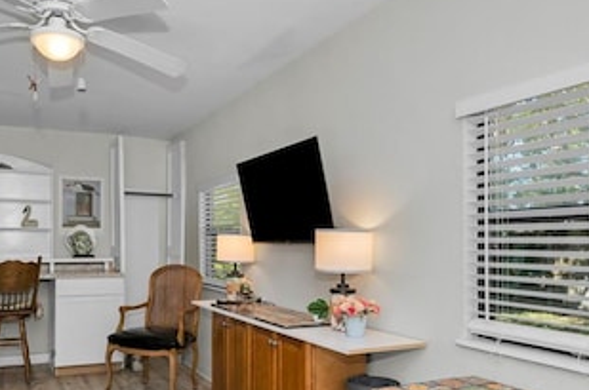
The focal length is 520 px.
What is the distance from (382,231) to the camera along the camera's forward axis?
114 inches

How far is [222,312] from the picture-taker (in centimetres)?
360

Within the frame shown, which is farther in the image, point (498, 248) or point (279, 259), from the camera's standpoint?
point (279, 259)

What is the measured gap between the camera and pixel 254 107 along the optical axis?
4.28m

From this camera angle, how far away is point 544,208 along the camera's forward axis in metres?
2.20

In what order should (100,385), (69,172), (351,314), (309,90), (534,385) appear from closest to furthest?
(534,385) → (351,314) → (309,90) → (100,385) → (69,172)

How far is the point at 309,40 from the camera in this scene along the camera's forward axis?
346 centimetres

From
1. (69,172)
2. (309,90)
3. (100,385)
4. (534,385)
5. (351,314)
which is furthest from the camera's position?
(69,172)

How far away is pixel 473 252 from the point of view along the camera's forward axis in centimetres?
243

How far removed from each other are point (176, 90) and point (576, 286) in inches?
125

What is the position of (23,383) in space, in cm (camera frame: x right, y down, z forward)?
(-256, 178, 444)

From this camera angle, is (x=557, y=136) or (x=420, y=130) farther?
(x=420, y=130)

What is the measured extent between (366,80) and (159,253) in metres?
3.79

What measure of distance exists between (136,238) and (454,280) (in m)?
4.25

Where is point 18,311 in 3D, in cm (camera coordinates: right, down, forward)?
(-255, 107, 440)

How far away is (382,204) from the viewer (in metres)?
2.92

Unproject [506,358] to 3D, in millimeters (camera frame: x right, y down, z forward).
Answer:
(837, 677, 2219)

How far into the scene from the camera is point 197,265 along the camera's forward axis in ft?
17.3

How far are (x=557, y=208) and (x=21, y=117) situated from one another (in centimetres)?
461

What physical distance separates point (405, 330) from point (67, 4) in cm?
230

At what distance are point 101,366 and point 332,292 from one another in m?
3.18

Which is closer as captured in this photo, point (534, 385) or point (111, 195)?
point (534, 385)

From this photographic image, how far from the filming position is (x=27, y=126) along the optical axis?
5.26m
